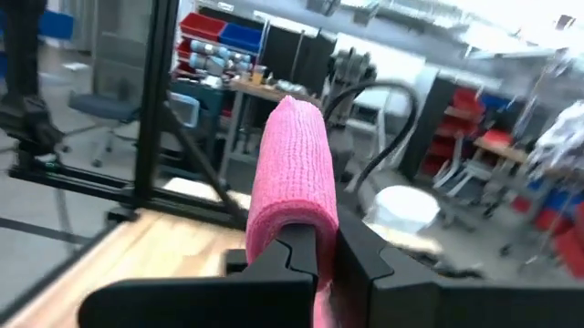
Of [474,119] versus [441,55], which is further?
[441,55]

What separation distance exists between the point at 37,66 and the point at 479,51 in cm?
506.8

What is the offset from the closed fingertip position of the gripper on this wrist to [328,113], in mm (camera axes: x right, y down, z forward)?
(40, -92, 313)

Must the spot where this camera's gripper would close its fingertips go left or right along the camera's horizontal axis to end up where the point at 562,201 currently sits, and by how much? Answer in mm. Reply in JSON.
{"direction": "right", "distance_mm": 2311}

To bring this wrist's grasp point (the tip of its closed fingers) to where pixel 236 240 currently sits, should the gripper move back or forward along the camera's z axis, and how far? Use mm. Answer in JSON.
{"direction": "forward", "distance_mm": 504}

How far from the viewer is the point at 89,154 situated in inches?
96.35

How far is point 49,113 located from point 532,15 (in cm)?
502.5

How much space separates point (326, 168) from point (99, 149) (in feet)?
9.893

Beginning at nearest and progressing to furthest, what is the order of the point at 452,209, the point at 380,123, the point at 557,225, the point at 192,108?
the point at 192,108
the point at 557,225
the point at 452,209
the point at 380,123

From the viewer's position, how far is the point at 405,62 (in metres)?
4.252

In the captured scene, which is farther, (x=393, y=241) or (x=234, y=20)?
(x=234, y=20)

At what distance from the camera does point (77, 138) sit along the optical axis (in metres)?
2.681

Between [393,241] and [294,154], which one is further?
[393,241]

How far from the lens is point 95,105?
8.007 ft

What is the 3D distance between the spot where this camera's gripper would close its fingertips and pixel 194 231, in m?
0.549

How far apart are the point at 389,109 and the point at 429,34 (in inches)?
47.15

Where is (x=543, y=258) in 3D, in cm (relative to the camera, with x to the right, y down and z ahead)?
(222.0, 83.3, 260.6)

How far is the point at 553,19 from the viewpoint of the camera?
3.636 m

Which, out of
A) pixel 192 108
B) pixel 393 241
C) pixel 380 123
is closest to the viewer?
pixel 393 241

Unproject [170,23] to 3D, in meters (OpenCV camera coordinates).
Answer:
(-0.224, -0.257, 0.533)

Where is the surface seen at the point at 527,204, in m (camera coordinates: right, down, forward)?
(2.307, 0.393, 2.887)

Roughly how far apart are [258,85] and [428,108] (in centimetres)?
251.7

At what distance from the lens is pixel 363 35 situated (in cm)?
434.9

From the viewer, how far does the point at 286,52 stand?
149.35 inches

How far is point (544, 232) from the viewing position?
2614 millimetres

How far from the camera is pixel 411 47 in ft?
14.263

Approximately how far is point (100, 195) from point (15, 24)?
33.6 centimetres
